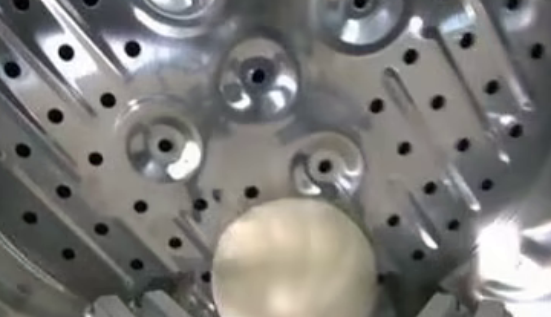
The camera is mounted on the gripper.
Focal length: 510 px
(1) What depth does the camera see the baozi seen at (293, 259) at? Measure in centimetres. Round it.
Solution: The depth is 22 cm.
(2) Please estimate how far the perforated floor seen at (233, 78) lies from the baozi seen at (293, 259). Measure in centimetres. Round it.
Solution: approx 8 cm
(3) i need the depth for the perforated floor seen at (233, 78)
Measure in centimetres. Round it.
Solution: Somewhere near 21 cm.
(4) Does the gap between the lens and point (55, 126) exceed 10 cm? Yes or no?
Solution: Yes.
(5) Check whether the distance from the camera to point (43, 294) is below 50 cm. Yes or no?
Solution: Yes.
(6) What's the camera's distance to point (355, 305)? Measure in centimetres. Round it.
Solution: Maybe 24 cm.
